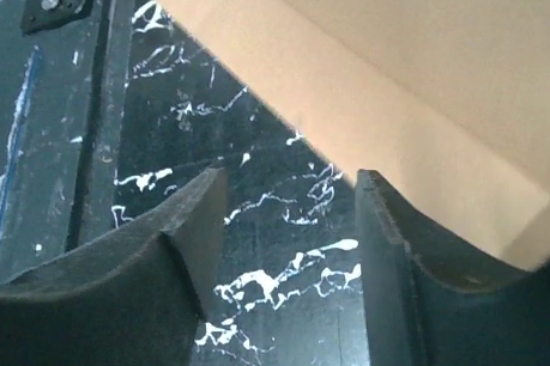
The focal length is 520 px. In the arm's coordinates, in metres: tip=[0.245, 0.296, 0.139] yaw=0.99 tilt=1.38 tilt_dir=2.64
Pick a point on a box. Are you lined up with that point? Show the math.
Box: pixel (428, 8)
Spot straight below the gripper: (387, 266)
Gap right in the image ≈ 0.040 m
Gap up in the image ≈ 0.111 m
Image right, in the arm's axes = (cos(yaw), sin(yaw)) = (cos(0.99), sin(0.99)) = (0.549, 0.836)
Image up, in the arm's axes = (-sin(yaw), cos(yaw)) = (-0.836, 0.549)
Move = gap right * image right + gap up * image up = 0.040 * (0.549, 0.836) + 0.111 * (-0.836, 0.549) = (-0.071, 0.094) m
Goal = tip + move = (0.245, 0.296) + (-0.071, 0.094) = (0.174, 0.390) m
Length of the move = sqrt((-0.071)^2 + 0.094^2) = 0.118 m
Lined up (within 0.02 m)? 0.118 >= 0.02, so no
